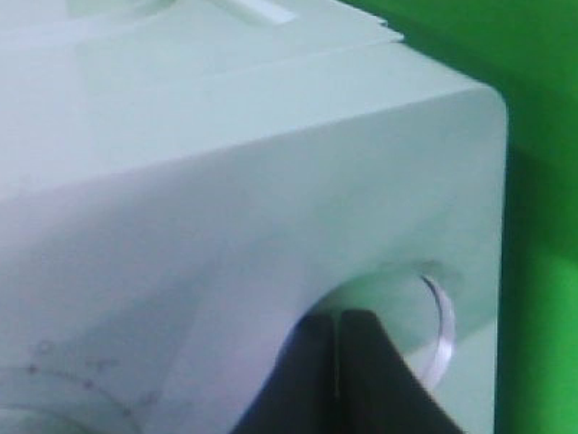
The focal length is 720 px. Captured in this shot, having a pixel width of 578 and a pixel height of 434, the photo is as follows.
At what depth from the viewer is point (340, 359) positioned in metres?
0.102

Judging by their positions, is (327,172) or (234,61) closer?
(327,172)

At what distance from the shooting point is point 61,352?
0.321 feet

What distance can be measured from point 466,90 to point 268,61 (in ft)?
0.126

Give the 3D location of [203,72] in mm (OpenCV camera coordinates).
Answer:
(-15, -26, 127)

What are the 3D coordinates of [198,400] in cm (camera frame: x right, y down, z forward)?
(-1.3, 2.7, 10.9)

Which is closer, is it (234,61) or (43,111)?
(43,111)

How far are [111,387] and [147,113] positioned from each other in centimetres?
4.0

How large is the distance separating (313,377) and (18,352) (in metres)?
0.038

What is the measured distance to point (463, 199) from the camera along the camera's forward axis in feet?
0.377

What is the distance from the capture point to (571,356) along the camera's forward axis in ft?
0.444

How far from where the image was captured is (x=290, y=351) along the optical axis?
0.338ft

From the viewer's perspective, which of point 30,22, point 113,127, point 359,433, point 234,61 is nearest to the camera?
point 359,433

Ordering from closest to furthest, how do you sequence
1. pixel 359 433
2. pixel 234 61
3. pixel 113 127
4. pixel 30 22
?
pixel 359 433 < pixel 113 127 < pixel 234 61 < pixel 30 22

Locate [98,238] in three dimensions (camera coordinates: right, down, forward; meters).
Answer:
(-0.025, 0.003, 0.095)

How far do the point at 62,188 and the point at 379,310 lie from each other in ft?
0.176

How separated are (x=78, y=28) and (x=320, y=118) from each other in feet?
0.253

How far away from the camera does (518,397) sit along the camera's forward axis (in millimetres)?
154

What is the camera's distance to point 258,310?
0.108 meters

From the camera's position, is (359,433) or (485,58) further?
(485,58)

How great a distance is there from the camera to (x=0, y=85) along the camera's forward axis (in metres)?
0.125

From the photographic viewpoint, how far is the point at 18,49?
144mm
